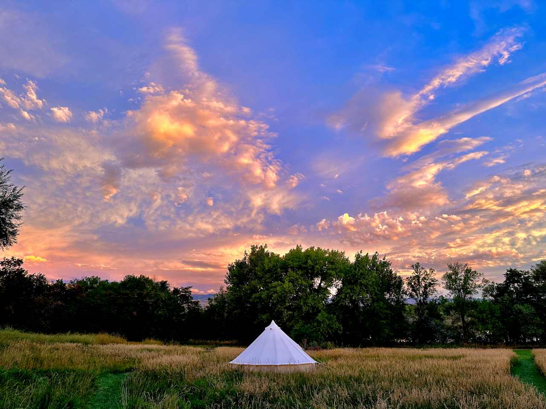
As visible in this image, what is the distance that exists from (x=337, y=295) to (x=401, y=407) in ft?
152

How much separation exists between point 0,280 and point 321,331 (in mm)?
41061

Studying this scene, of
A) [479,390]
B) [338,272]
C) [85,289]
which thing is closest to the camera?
[479,390]

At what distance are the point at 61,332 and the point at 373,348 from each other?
1589 inches

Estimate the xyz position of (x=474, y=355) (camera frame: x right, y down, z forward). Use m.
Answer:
(15.39, 11.52, 26.06)

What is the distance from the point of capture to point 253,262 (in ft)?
207

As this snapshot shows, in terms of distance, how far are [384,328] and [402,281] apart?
1113 centimetres

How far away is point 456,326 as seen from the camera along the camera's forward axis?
185 feet

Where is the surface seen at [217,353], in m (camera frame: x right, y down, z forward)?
(-3.95, 10.70, 24.48)

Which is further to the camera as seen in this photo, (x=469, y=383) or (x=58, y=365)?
(x=58, y=365)

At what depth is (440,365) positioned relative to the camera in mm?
17594

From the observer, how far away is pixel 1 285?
40.9m

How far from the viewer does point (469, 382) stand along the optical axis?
1232cm

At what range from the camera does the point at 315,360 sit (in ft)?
70.1

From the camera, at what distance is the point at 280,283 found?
5075 cm

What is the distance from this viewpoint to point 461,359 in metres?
21.8

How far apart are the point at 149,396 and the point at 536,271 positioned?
221ft

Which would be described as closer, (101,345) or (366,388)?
(366,388)

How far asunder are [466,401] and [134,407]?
9377mm

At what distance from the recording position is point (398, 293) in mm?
59938

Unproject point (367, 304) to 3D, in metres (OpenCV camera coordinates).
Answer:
(14.97, 15.92, 54.44)

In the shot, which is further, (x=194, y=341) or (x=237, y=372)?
(x=194, y=341)

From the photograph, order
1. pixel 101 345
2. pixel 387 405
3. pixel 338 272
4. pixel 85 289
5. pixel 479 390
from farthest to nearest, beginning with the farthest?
1. pixel 85 289
2. pixel 338 272
3. pixel 101 345
4. pixel 479 390
5. pixel 387 405
